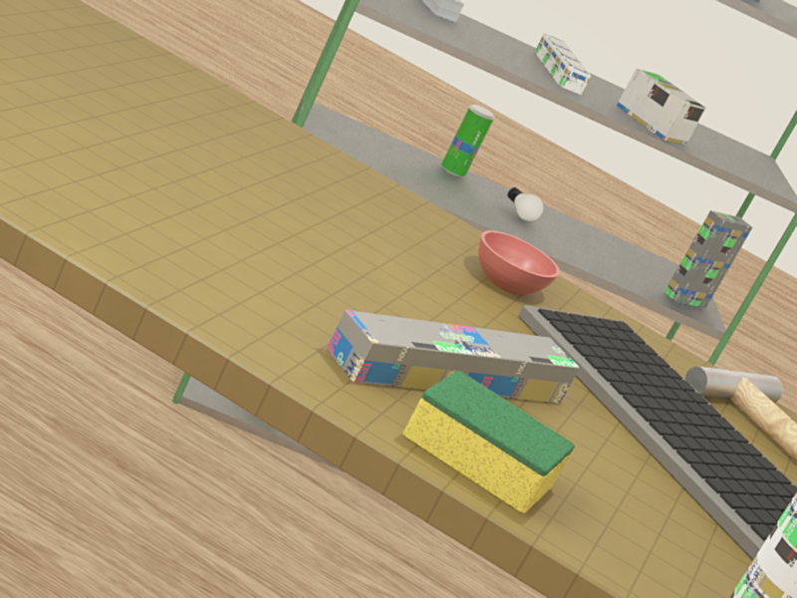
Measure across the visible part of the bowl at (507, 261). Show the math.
True span ≈ 7.4 cm
Endpoints: (478, 247), (550, 283)
Span in the image = √((550 − 478)² + (283 − 247)²) = 80 px
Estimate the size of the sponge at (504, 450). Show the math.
True span ≈ 11.2 cm
Endpoints: (422, 396), (554, 483)
Span in the image = √((554 − 422)² + (483 − 396)²) = 158 px
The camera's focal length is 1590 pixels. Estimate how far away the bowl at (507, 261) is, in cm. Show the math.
Distance = focal length × true span / span in the image = 1590 × 7.4 / 80 = 147.1 cm
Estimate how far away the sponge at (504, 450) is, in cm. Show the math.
Distance = focal length × true span / span in the image = 1590 × 11.2 / 158 = 112.7 cm
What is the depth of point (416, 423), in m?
1.117
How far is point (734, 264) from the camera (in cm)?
555.4
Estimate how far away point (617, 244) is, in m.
3.104
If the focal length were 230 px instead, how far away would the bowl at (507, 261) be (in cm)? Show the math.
Distance = focal length × true span / span in the image = 230 × 7.4 / 80 = 21.3 cm
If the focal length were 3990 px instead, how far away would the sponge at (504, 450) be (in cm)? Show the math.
Distance = focal length × true span / span in the image = 3990 × 11.2 / 158 = 282.8 cm
